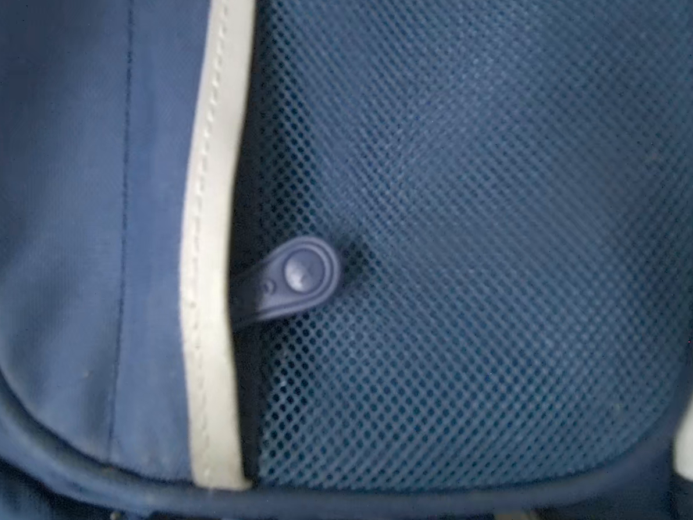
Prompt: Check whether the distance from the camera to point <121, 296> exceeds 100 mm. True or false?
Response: false

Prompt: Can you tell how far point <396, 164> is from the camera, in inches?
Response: 3.0

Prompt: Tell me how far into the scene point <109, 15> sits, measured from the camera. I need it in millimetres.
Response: 77

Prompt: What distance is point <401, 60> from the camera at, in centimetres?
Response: 7.7

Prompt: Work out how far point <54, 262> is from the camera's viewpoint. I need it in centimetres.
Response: 7.6

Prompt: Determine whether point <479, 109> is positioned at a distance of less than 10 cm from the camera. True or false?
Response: true

